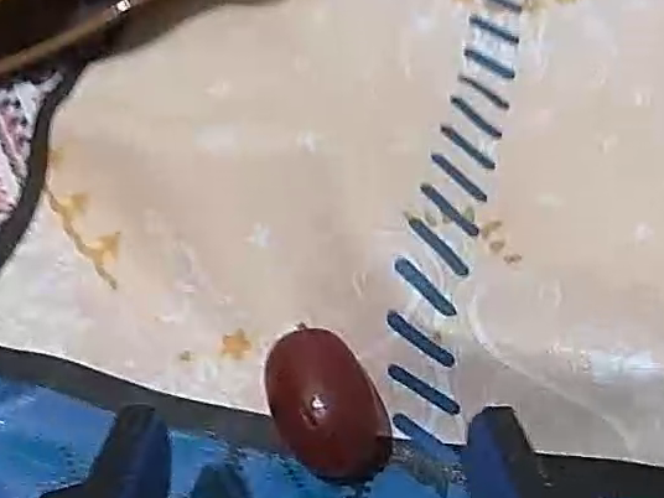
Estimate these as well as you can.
Prompt: Given that the dark red oval fruit seen at (322, 397) won't move, must the plate seen at (47, 16) go left or right to reach it? Return JSON.
Response: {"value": "right"}

Prompt: quick one: in the image, would the dark red oval fruit seen at (322, 397) go down or up to get to the plate seen at (47, 16)? Return JSON.
Response: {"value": "up"}

Prompt: Does the dark red oval fruit seen at (322, 397) have to move farther from or closer to the camera to get to the plate seen at (47, 16)? Return JSON.
Response: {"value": "farther"}

